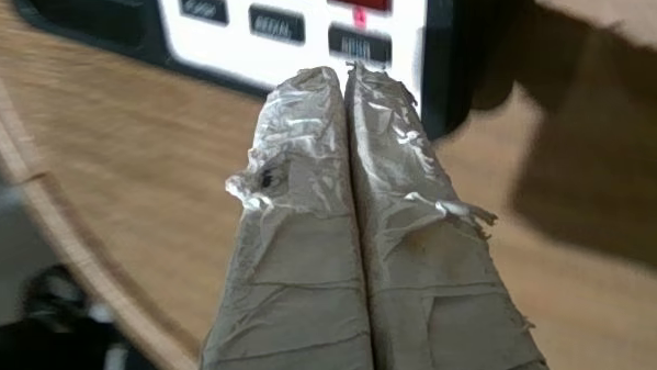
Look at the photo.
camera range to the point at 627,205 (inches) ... 7
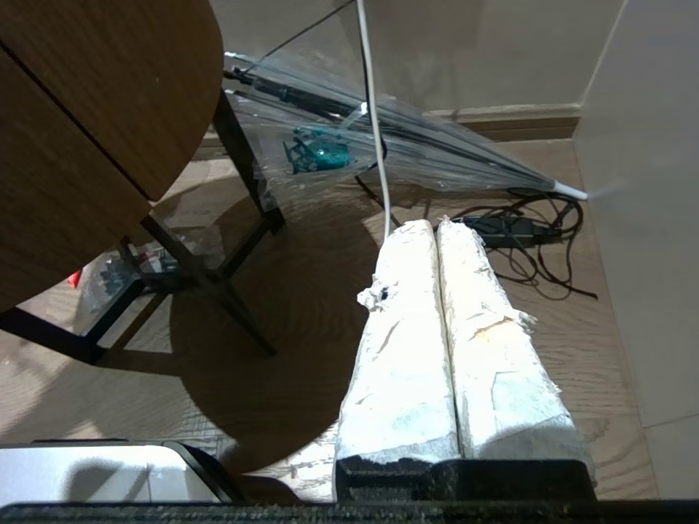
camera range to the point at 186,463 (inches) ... 17
